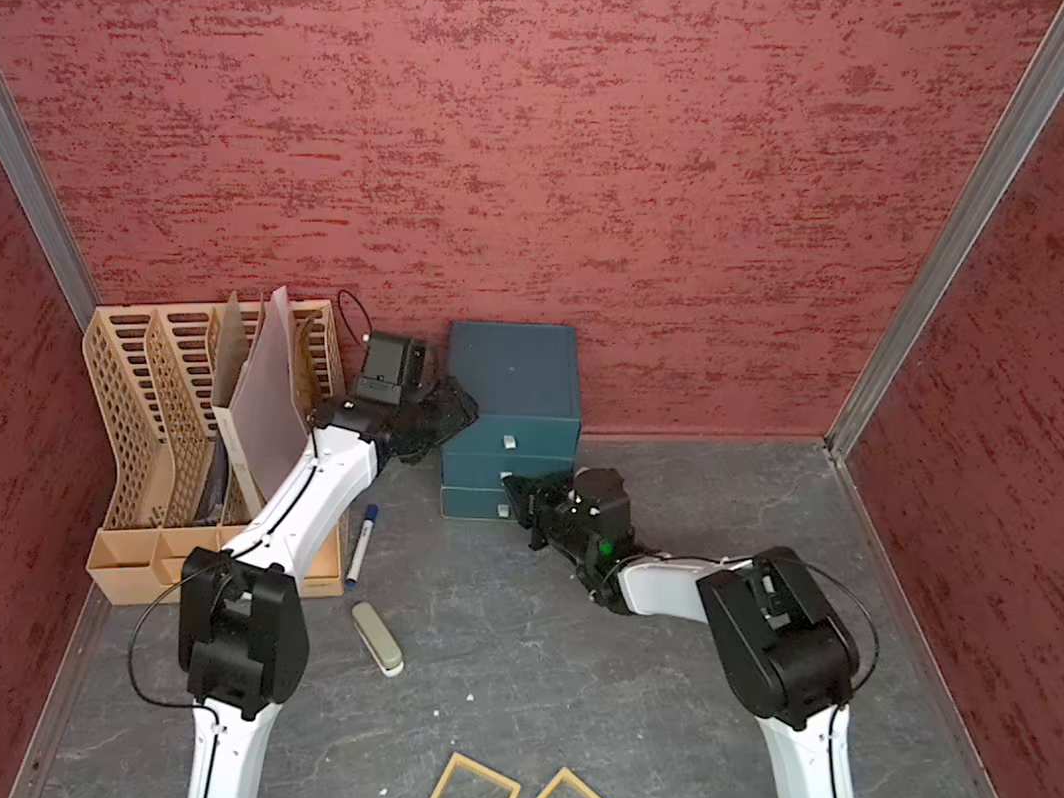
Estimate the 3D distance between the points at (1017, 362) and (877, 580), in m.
0.350
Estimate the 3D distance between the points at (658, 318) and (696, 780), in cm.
65.2
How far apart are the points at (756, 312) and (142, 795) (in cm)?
105.6
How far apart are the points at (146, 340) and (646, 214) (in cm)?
68.9
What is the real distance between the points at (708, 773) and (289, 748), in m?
0.516
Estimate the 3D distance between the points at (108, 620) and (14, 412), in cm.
30.9
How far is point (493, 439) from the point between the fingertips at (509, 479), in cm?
8.1
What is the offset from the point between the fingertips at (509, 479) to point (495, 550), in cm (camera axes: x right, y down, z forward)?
-1.7, 10.5, 5.9
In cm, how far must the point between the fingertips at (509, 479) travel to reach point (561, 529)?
14.5
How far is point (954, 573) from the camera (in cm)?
99.3
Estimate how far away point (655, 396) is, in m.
1.211
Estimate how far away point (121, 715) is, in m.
0.925
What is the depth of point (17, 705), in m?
0.921
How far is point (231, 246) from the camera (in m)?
0.999
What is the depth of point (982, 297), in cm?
94.5
